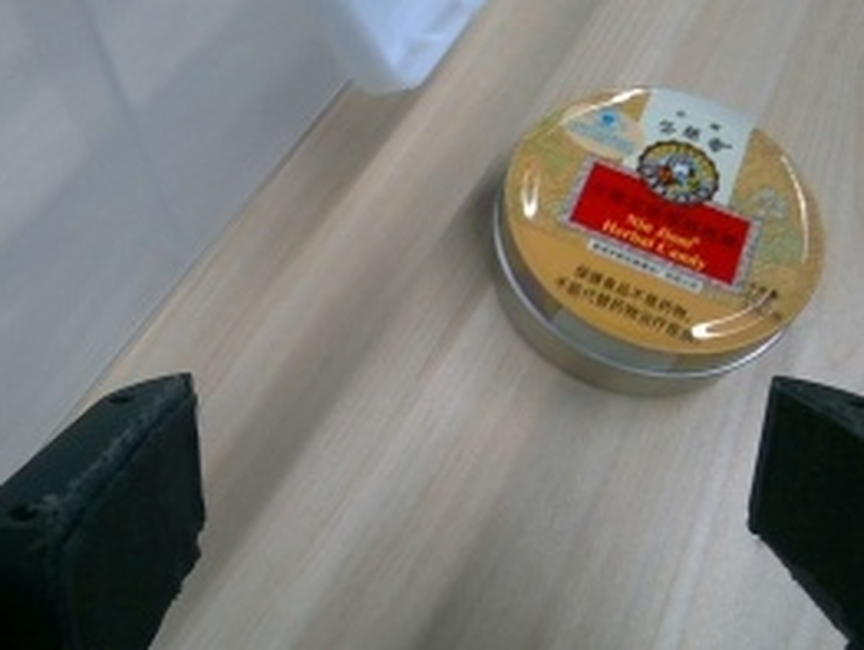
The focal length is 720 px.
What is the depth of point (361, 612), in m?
0.142
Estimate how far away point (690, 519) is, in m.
0.153
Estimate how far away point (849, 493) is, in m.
0.079
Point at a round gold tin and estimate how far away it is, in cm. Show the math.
Location: (654, 239)
Edges: (499, 252), (818, 227)
Size in the image = √((818 - 499)² + (252 - 227)²) = 320 px
Actual size ≈ 7.0 cm
Depth = focal length · actual size / size in the image = 720 · 7.0 / 320 = 15.8 cm
